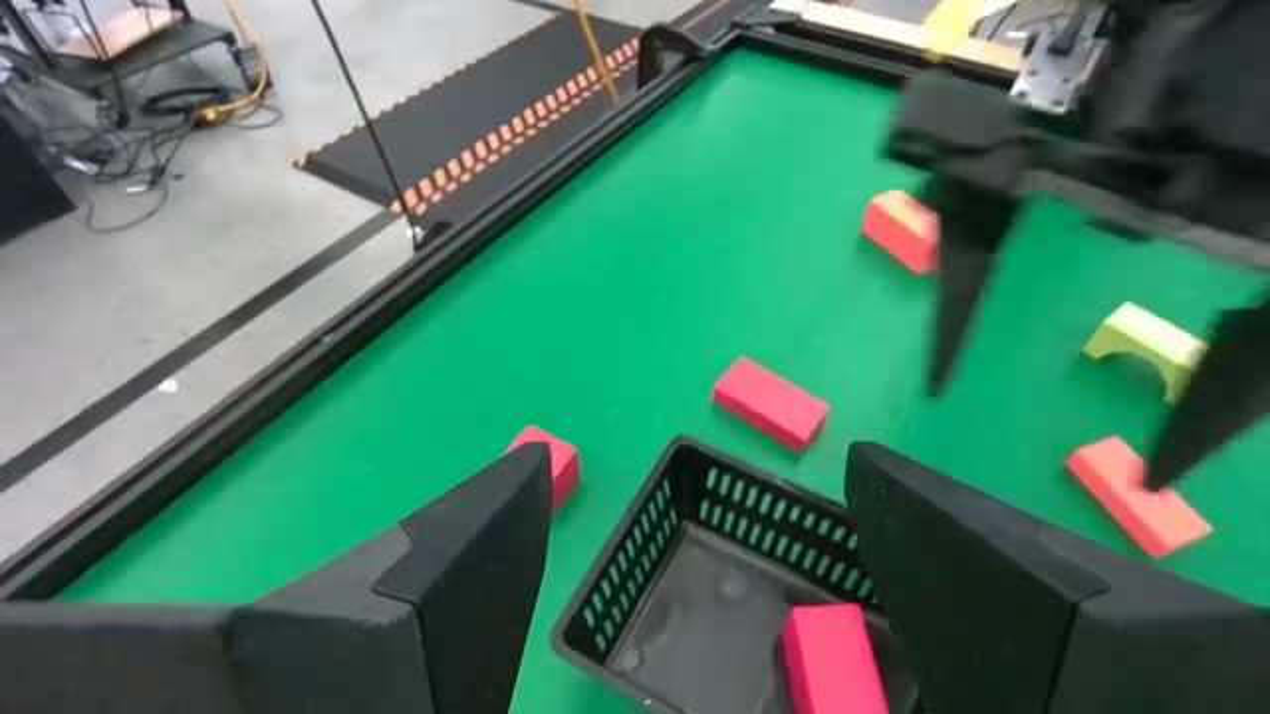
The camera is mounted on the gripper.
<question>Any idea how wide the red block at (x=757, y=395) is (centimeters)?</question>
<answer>The red block at (x=757, y=395): about 3.2 cm.</answer>
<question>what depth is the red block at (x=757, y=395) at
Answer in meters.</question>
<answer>0.378 m, roughly.</answer>
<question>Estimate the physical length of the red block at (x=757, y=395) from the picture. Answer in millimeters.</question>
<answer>It measures roughly 63 mm.</answer>
